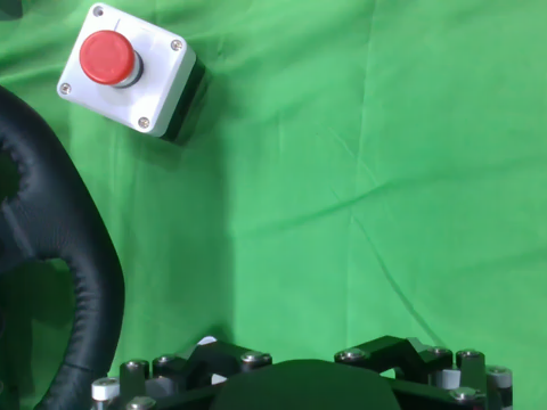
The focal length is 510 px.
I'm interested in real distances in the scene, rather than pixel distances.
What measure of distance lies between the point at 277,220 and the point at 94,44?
186mm

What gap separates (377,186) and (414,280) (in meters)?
0.08

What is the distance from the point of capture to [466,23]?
41.5 cm

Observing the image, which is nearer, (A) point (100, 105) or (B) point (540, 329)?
(A) point (100, 105)

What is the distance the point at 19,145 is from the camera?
31.6 centimetres

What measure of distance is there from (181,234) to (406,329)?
0.20 m

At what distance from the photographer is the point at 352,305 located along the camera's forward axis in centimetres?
42.4

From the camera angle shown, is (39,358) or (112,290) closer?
(112,290)

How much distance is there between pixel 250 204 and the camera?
0.43 m

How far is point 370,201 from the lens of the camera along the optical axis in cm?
42.2

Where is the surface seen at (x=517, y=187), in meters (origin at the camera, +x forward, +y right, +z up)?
(0.415, 0.203, 0.015)

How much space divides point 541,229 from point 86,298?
35.3 centimetres

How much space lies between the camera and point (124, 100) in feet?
1.19

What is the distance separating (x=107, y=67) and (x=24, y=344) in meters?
0.24

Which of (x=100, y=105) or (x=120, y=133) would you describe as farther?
(x=120, y=133)

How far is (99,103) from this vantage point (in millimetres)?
363

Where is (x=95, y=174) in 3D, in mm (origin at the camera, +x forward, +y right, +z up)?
(434, -145, 25)

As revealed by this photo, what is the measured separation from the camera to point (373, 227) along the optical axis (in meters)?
0.42

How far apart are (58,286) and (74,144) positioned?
0.381ft

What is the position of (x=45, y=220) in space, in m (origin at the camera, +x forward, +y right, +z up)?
(0.327, -0.139, -0.009)

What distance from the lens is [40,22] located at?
430 mm
